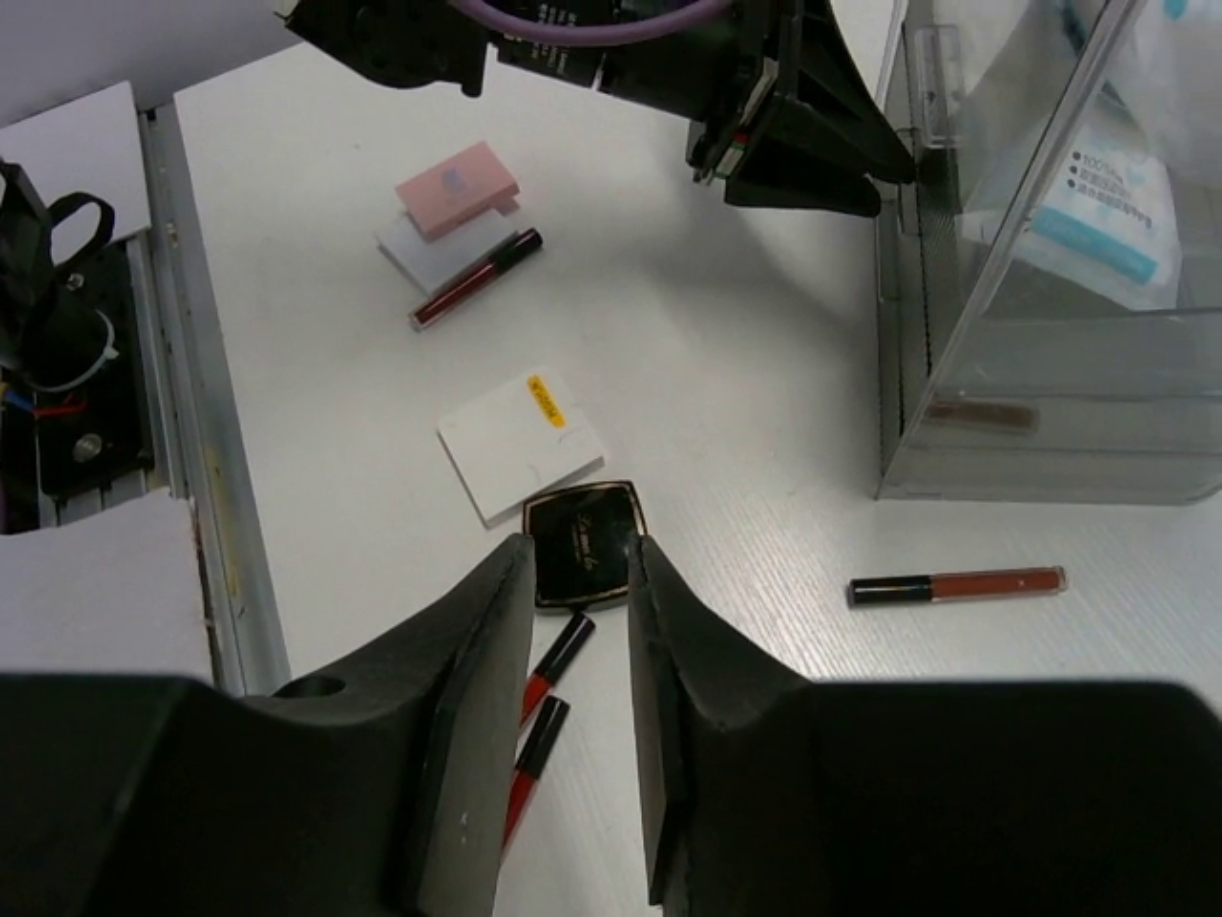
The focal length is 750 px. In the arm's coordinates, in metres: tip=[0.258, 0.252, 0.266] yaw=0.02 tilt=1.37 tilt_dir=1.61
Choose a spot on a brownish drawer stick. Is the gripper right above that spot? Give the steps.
Brownish drawer stick: pixel (978, 413)
Spot straight below the gripper: (655, 736)
Gap right in the image: about 0.148 m
Gap up in the image: about 0.116 m
Image right, in the arm's axes = (cos(yaw), sin(yaw)) = (cos(0.02), sin(0.02)) = (1.000, 0.020)
Image up, in the arm's axes = (-sin(yaw), cos(yaw)) = (-0.020, 1.000)
Move = gap right * image right + gap up * image up = 0.148 * (1.000, 0.020) + 0.116 * (-0.020, 1.000) = (0.146, 0.119) m
Target = tip + move = (0.258, 0.252) + (0.146, 0.119) = (0.404, 0.371) m
Distance to move = sqrt(0.146^2 + 0.119^2) = 0.188 m
Lined up (within 0.02 m)? 0.188 >= 0.02, so no
